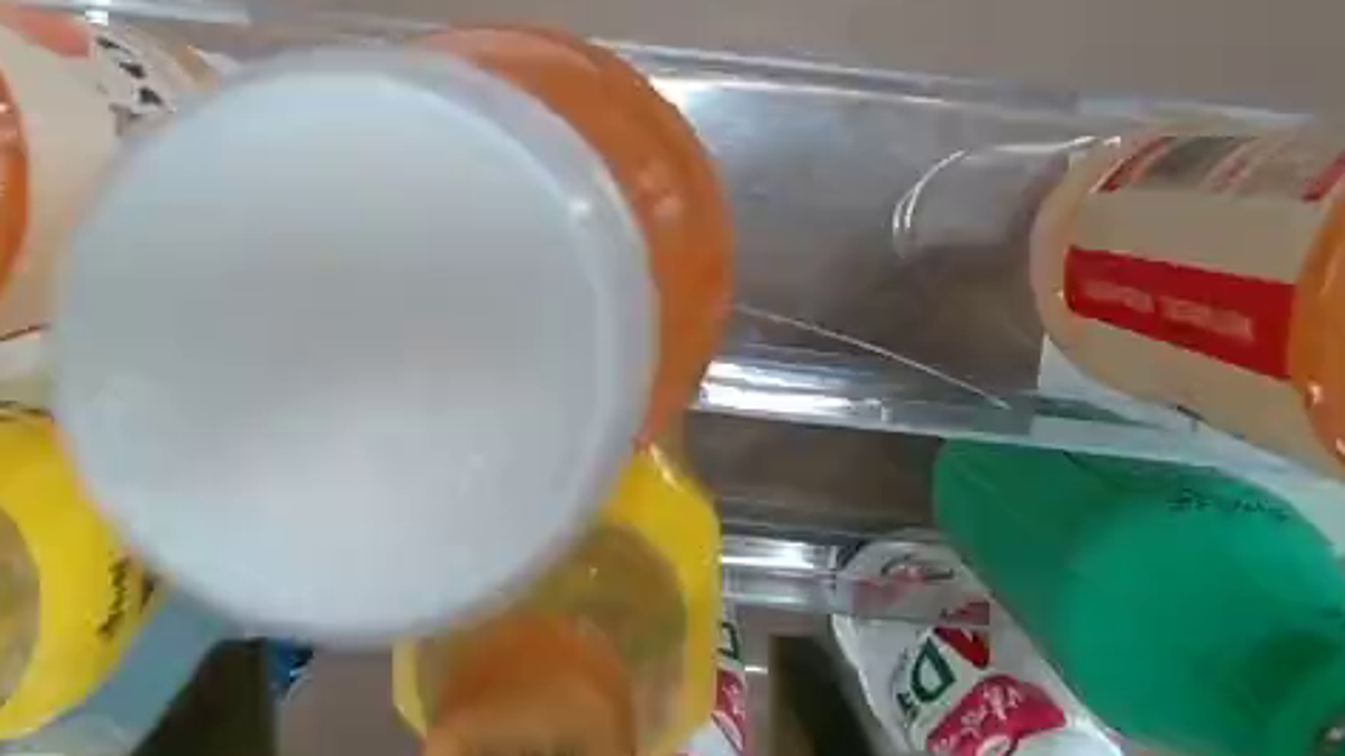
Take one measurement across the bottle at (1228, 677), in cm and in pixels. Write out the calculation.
True size ≈ 5.2 cm
Opposite edges: (1169, 745), (1334, 557)
Apparent size = √((1334 − 1169)² + (745 − 557)²) = 250 px
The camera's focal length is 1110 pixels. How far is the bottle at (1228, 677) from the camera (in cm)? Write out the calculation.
Depth = focal length × true size ÷ apparent size = 1110 × 5.2 ÷ 250 = 23.1 cm
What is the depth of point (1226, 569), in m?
0.226
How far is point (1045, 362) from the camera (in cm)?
25.9
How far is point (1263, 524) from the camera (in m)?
0.234
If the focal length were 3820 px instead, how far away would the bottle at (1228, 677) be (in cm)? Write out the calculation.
Depth = focal length × true size ÷ apparent size = 3820 × 5.2 ÷ 250 = 79.5 cm
